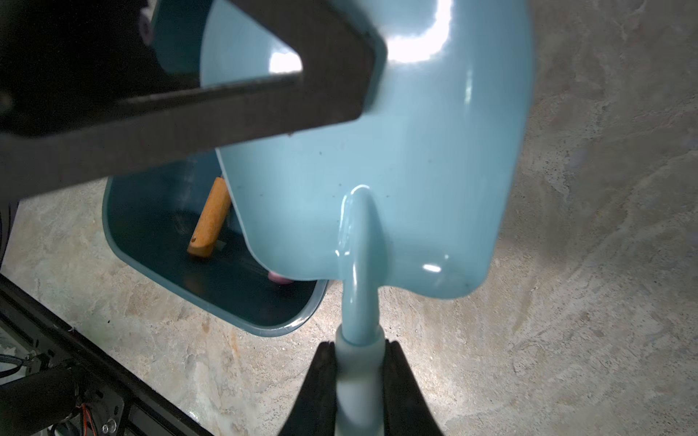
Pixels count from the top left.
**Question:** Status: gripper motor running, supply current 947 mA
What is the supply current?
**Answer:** 947 mA

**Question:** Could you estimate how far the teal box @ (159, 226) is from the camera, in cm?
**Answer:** 27.2 cm

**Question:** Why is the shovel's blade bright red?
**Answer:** The shovel's blade isn't red; it is light blue.

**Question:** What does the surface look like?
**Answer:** It is a greyish, mottled surface that looks like stone or concrete.

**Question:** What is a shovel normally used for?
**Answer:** It is used for scooping up and moving loose material such as sand or soil.

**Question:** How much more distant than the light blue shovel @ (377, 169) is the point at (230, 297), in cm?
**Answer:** 13.1 cm

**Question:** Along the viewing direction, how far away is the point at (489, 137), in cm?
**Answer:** 6.5 cm

